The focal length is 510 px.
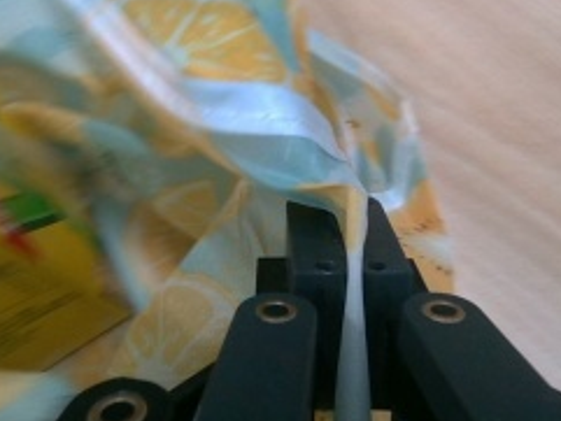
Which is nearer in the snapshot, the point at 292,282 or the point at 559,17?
the point at 292,282

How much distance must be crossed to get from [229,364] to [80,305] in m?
0.080

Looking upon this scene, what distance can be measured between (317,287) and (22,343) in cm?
9.5

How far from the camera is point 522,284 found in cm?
14.5

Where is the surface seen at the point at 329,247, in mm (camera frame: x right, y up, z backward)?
(8, -6, -87)

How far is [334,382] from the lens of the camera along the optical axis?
0.081 m

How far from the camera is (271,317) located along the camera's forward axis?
2.89 inches

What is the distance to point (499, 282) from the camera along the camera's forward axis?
0.480 feet

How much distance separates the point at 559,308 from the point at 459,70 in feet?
0.283

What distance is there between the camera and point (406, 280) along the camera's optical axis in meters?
0.079

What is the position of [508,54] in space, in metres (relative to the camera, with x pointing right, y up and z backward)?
(0.081, 0.056, -0.177)

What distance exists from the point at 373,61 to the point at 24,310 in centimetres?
13.9

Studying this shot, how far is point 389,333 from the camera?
0.080 metres

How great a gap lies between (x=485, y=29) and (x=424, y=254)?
95mm

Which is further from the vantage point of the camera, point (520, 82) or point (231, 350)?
point (520, 82)

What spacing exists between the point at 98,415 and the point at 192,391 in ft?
0.043

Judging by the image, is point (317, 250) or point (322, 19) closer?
point (317, 250)

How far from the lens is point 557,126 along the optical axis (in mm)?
163

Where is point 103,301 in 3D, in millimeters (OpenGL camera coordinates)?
(-46, -24, -133)

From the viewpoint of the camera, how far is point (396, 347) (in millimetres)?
77

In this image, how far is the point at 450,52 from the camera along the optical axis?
0.595 ft

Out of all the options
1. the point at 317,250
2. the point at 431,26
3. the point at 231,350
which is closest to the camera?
the point at 231,350

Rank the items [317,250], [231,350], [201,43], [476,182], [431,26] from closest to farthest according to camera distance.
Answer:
[231,350]
[317,250]
[201,43]
[476,182]
[431,26]
